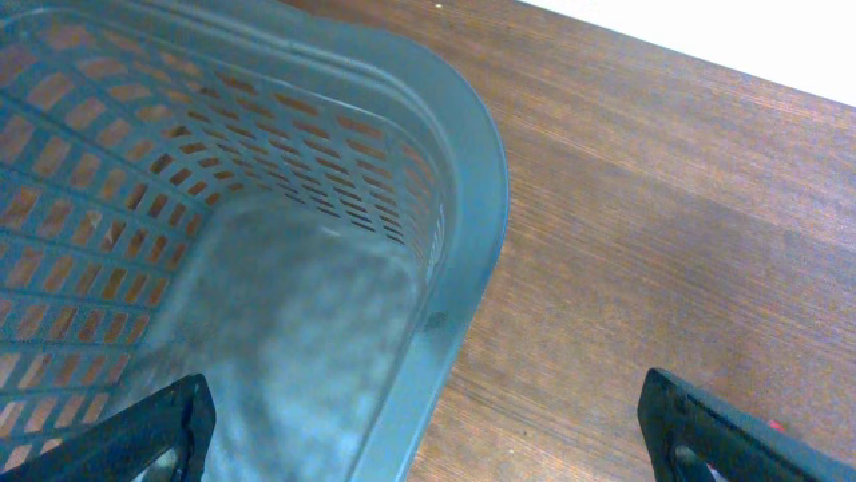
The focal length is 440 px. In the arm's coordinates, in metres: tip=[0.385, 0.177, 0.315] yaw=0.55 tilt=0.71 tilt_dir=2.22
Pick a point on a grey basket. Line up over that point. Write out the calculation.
Grey basket: at (254, 193)
Spot straight below the gripper: (436, 384)
Error right in the image ≈ -0.197 m
Error up in the image ≈ 0.162 m
Image right, in the arm's axes = (cos(yaw), sin(yaw)) = (cos(0.55), sin(0.55)) = (0.853, 0.523)
Image up, in the arm's axes = (-sin(yaw), cos(yaw)) = (-0.523, 0.853)
Move = error right × image right + error up × image up = -0.197 × (0.853, 0.523) + 0.162 × (-0.523, 0.853) = (-0.253, 0.035) m
Goal = tip + move = (0.385, 0.177) + (-0.253, 0.035) = (0.132, 0.212) m
Distance to move = √((-0.253)² + 0.035²) = 0.255 m
Already lined up (within 0.02 m)? 0.255 ≥ 0.02, so no
